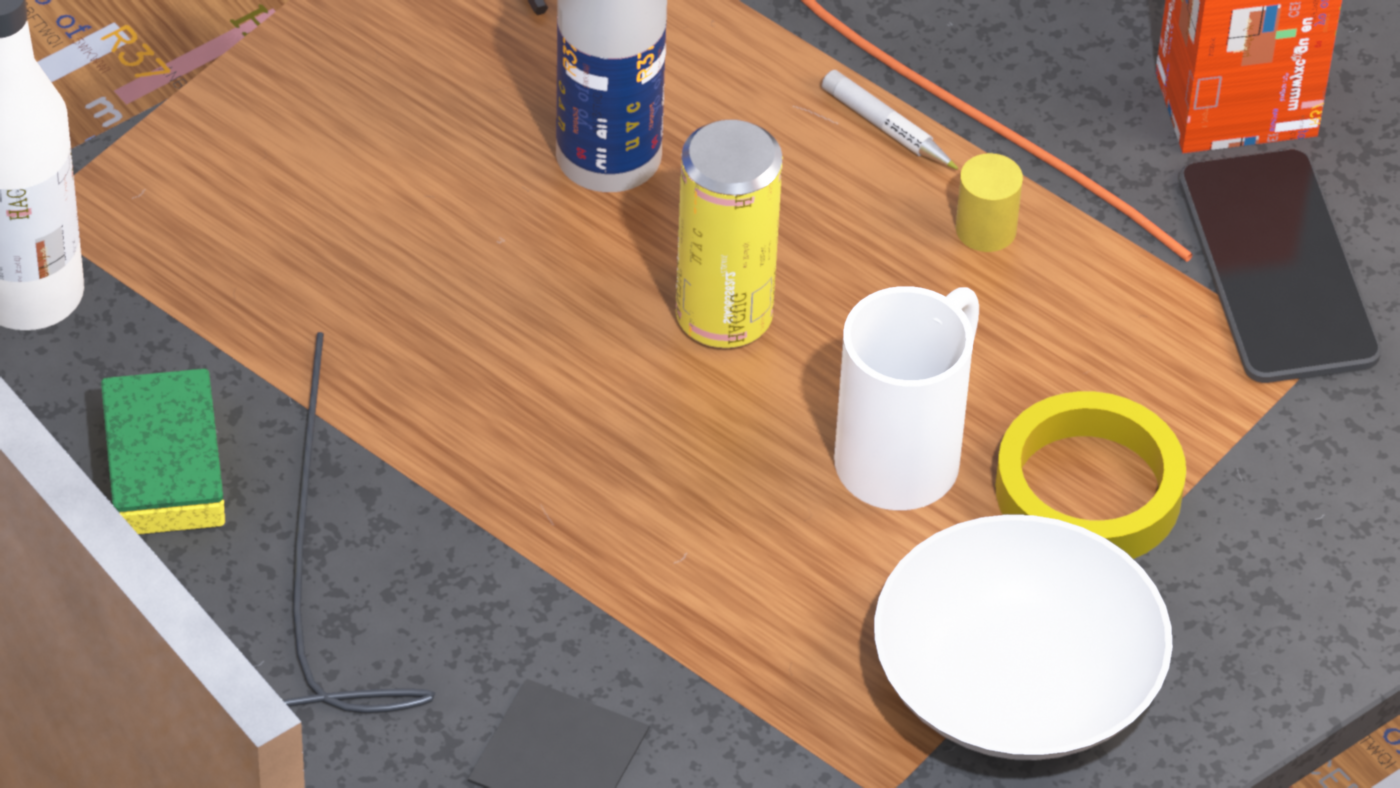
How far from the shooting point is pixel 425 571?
2.700 metres

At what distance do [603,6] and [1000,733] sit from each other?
1.479 feet

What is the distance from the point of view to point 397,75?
2922mm

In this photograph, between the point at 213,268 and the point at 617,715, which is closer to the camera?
the point at 617,715

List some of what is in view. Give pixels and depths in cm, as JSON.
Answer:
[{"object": "phone", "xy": [1279, 266], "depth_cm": 283.9}]

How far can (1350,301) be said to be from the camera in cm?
282.4

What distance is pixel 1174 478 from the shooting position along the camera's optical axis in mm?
2722

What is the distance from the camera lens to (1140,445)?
2.755 m

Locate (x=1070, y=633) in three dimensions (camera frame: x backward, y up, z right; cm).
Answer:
(-268.1, -12.4, 19.2)

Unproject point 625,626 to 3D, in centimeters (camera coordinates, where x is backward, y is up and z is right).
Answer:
(-268.1, -12.1, -3.9)

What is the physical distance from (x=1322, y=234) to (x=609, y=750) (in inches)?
20.70

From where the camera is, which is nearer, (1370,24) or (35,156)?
(35,156)

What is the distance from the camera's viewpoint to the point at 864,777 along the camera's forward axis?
262.4 centimetres

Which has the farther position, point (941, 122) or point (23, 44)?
point (941, 122)

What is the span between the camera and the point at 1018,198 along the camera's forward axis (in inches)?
111.42

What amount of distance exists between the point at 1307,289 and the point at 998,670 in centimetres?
31.5

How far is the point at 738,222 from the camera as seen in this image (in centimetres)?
271.6

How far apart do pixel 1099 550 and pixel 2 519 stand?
0.760m
